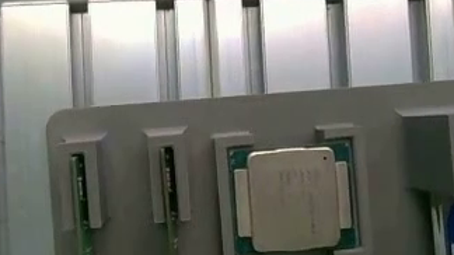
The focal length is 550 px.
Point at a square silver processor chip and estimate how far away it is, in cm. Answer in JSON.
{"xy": [294, 210], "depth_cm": 23.4}
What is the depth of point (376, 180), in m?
0.250
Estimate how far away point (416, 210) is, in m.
0.250
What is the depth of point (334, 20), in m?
0.264
